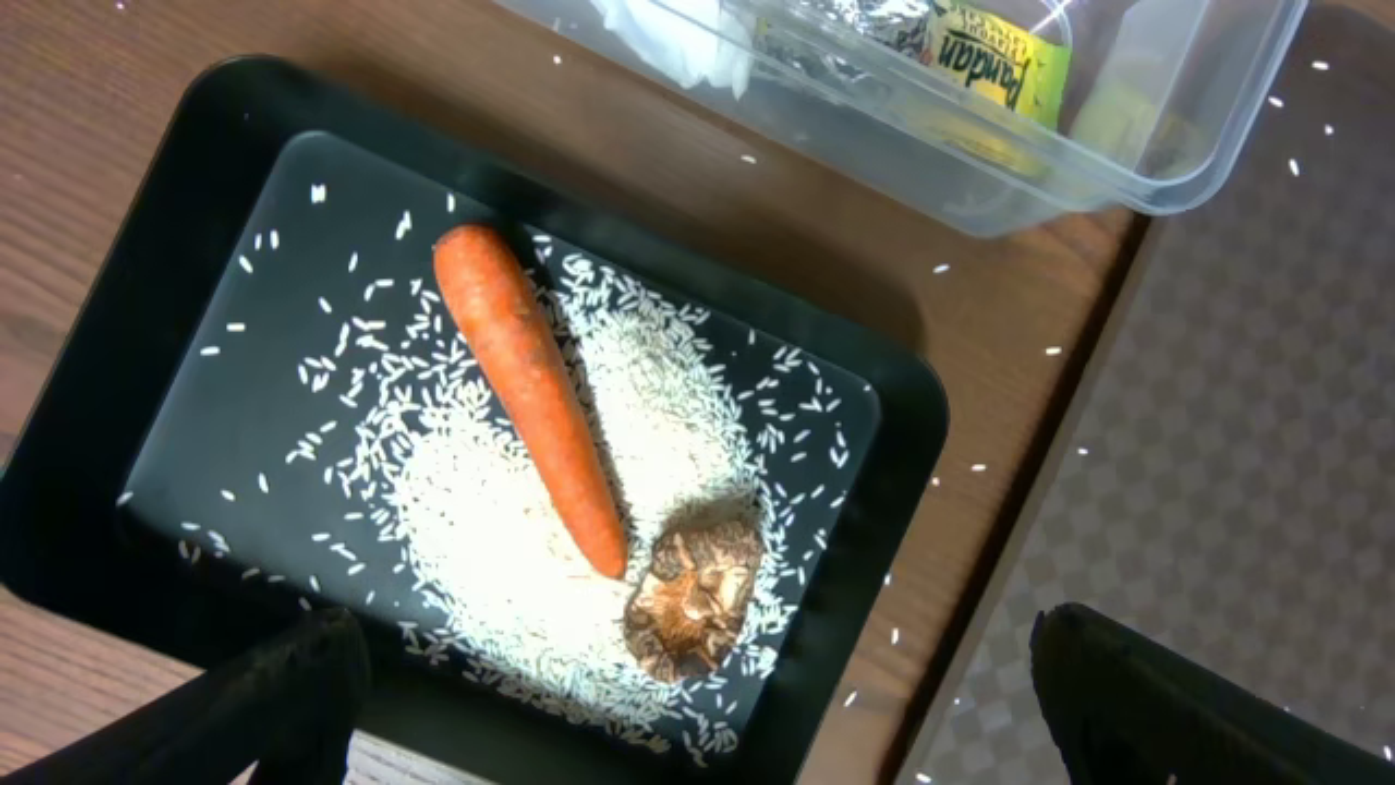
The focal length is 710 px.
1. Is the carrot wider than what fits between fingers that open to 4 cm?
No.
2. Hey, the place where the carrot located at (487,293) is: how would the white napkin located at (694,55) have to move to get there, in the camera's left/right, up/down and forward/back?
Left: 7.0 cm, down: 8.3 cm and back: 0.6 cm.
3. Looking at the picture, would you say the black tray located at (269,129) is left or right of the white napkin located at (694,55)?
Left.
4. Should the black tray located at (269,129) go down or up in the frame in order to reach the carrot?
Down.
